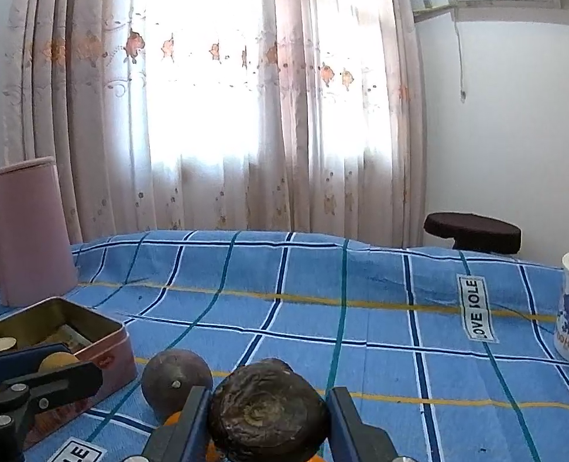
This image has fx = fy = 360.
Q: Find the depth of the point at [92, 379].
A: Roughly 13.8 cm from the viewpoint.
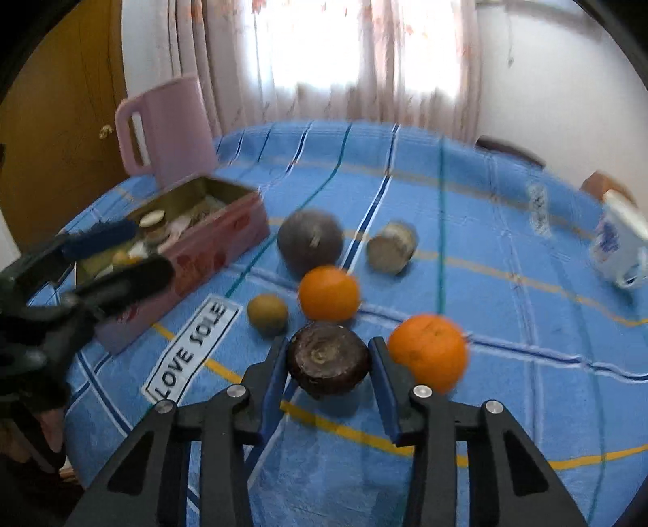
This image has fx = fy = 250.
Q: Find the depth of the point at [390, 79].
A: Roughly 107.5 cm from the viewpoint.
